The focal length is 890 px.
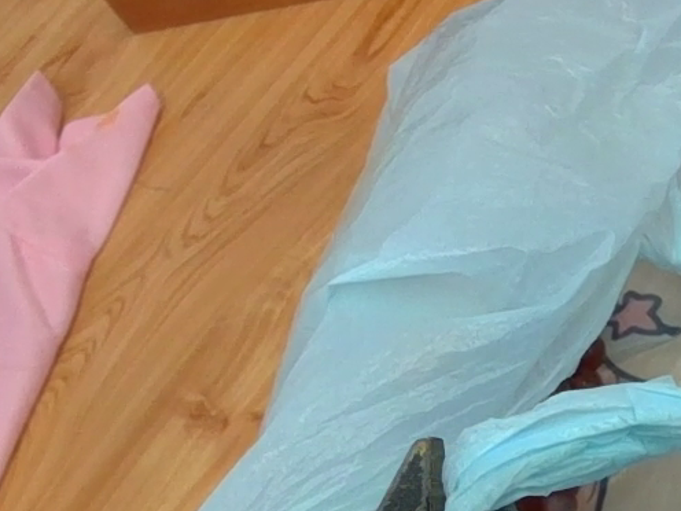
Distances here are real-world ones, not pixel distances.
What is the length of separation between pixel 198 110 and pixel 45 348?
177 millimetres

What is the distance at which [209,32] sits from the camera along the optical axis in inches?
24.79

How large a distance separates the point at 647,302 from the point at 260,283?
0.712 ft

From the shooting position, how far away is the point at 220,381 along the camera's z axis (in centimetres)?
49.6

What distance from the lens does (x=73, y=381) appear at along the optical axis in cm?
53.3

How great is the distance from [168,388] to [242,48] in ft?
0.77

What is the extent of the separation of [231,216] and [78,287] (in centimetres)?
10.2

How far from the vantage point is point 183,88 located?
0.61m

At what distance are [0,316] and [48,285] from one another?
0.03 metres

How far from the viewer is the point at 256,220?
53.9 centimetres

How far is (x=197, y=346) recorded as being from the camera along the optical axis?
20.16 inches

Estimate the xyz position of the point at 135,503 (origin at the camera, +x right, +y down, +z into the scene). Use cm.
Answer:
(-10.8, 13.2, 47.9)

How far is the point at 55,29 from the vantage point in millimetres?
689

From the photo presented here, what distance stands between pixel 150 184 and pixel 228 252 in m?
0.08

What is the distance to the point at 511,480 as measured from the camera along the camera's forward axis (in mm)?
113

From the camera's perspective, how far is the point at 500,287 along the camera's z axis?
0.768 feet

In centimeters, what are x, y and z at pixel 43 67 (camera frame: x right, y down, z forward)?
(-20.6, -12.9, 67.5)

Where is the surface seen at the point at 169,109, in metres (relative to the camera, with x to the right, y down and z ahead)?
(-0.108, -0.093, 0.609)
